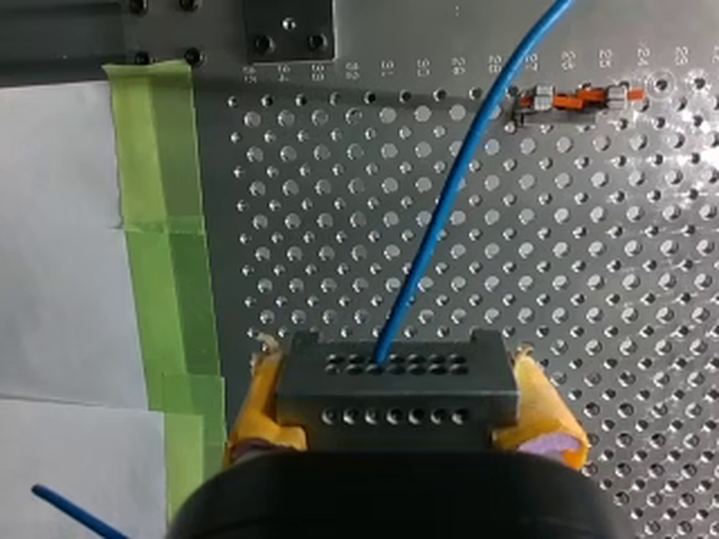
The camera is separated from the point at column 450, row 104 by 39 cm.
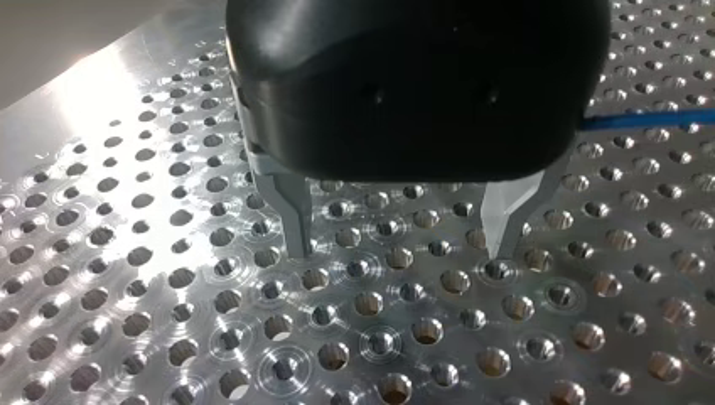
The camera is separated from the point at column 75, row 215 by 20 cm.
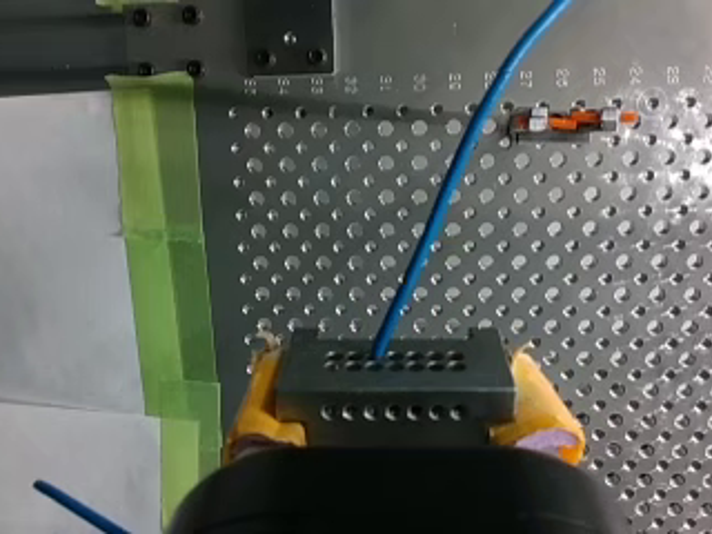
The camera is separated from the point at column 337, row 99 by 40 cm.
